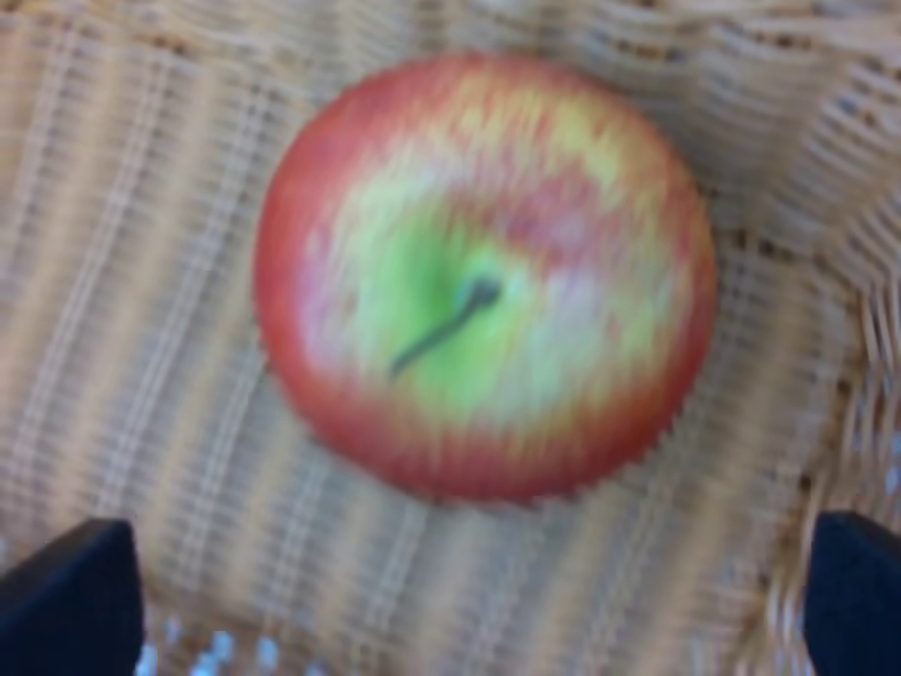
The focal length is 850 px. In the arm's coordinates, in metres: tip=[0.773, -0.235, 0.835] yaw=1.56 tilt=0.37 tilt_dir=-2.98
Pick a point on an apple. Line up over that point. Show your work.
Apple: at (486, 261)
Where the gripper would land: (484, 532)
Offset right in the image ≈ 0.001 m
Offset up in the image ≈ 0.042 m
Image right, in the arm's axes = (cos(yaw), sin(yaw)) = (cos(1.56), sin(1.56)) = (0.011, 1.000)
Image up, in the arm's axes = (-sin(yaw), cos(yaw)) = (-1.000, 0.011)
Move = offset right × image right + offset up × image up = 0.001 × (0.011, 1.000) + 0.042 × (-1.000, 0.011) = (-0.042, 0.001) m
Target = tip + move = (0.773, -0.235) + (-0.042, 0.001) = (0.731, -0.234) m
Distance to move = √((-0.042)² + 0.001²) = 0.042 m
Lined up before the move (within 0.02 m)? 0.042 ≥ 0.02, so no
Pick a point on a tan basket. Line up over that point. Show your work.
Tan basket: at (151, 113)
Where the gripper would land: (484, 532)
Offset right in the image ≈ -0.082 m
Offset up in the image ≈ 0.084 m
Image right, in the arm's axes = (cos(yaw), sin(yaw)) = (cos(1.56), sin(1.56)) = (0.011, 1.000)
Image up, in the arm's axes = (-sin(yaw), cos(yaw)) = (-1.000, 0.011)
Move = offset right × image right + offset up × image up = -0.082 × (0.011, 1.000) + 0.084 × (-1.000, 0.011) = (-0.085, -0.081) m
Target = tip + move = (0.773, -0.235) + (-0.085, -0.081) = (0.688, -0.316) m
Distance to move = √((-0.085)² + (-0.081)²) = 0.117 m
Lined up before the move (within 0.02 m)? 0.117 ≥ 0.02, so no
